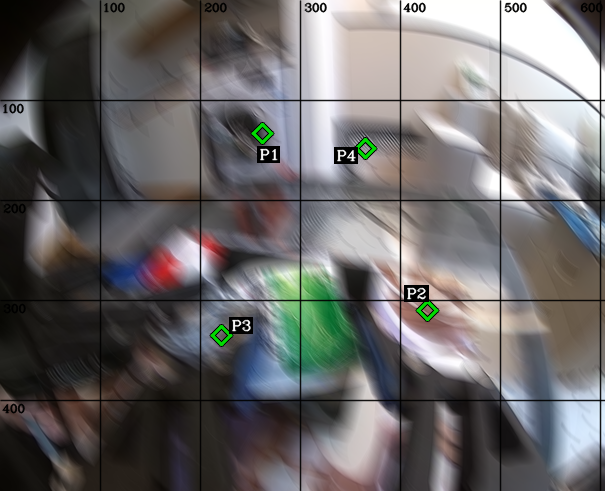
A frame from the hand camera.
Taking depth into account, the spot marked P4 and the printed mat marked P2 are 1485 mm apart.
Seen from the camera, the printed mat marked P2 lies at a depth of 229 mm.
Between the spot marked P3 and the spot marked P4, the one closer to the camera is the spot marked P3.
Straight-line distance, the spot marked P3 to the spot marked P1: 1148 mm.
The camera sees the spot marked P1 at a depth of 1035 mm.
